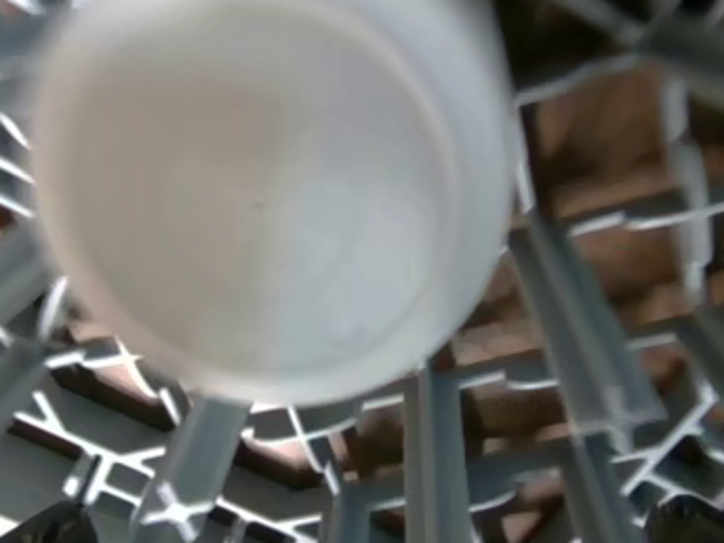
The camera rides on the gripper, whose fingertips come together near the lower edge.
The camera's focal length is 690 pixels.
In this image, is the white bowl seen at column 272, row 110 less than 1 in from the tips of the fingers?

No.

